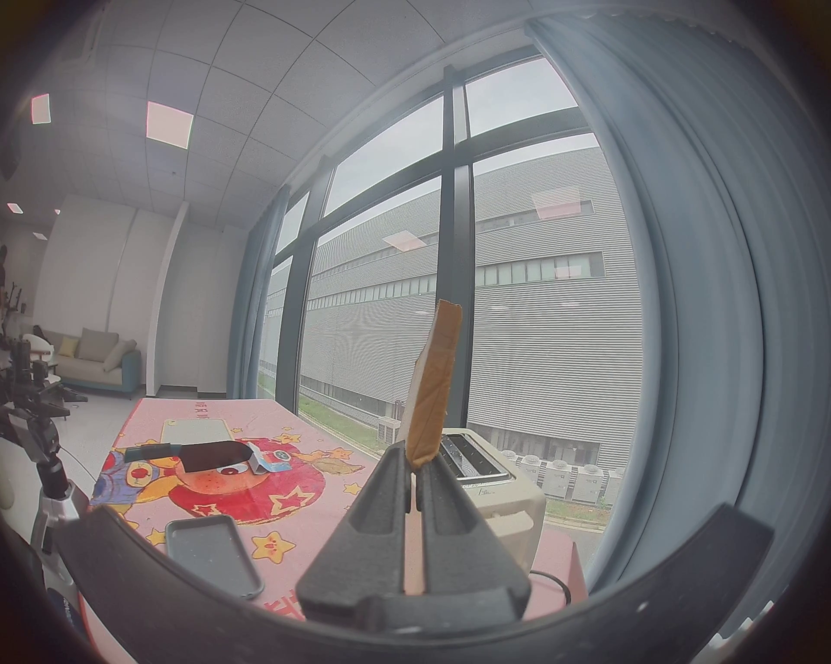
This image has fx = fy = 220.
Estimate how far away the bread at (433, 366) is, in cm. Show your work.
Real size ≈ 7.2 cm
Opposite edges: (413, 470), (447, 300)
Size in pixels = √((447 - 413)² + (470 - 300)²) = 173 px
Depth = focal length × real size / size in pixels = 220 × 7.2 / 173 = 9.2 cm
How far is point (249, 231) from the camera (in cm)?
310.6
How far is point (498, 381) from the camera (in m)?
0.683
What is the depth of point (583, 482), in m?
0.466
